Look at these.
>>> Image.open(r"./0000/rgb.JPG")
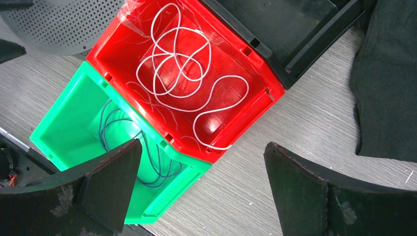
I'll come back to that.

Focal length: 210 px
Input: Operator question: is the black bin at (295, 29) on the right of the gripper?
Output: Yes
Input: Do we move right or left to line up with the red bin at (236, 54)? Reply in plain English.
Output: For the red bin at (236, 54), it's right.
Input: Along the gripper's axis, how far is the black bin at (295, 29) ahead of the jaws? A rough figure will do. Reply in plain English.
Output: Around 0.16 metres to go.
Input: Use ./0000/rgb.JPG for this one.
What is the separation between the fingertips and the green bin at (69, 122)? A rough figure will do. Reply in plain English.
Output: approx 0.21 metres
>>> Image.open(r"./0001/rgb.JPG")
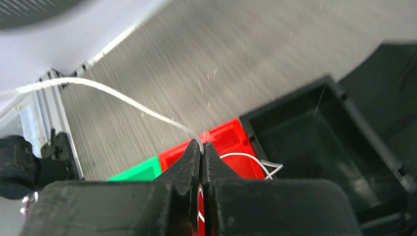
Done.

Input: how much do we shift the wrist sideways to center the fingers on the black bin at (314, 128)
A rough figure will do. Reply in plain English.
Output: 0.16 metres right.
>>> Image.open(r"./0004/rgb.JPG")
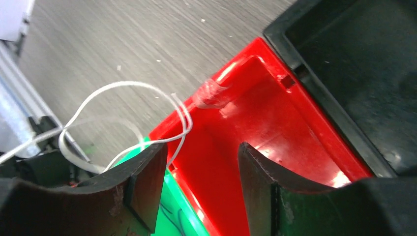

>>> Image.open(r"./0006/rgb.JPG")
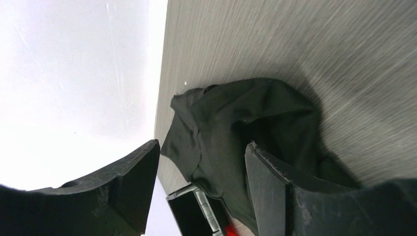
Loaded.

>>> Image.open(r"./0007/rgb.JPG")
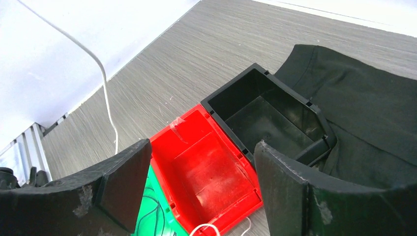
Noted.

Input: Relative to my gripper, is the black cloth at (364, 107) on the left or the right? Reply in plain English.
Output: Confirmed: right.
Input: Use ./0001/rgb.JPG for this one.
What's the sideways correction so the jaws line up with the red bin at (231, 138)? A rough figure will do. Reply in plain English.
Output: Estimate: 0.04 metres right.
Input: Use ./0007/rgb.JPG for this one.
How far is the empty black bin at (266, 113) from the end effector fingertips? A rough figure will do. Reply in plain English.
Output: Looks like 0.27 metres.
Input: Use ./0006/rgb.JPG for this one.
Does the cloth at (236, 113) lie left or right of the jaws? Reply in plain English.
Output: Right, I think.
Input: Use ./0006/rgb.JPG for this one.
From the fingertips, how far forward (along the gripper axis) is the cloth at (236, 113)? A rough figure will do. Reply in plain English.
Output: The cloth at (236, 113): 0.05 metres.
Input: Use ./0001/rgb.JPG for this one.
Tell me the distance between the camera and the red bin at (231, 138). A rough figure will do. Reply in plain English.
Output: Approximately 0.29 metres.
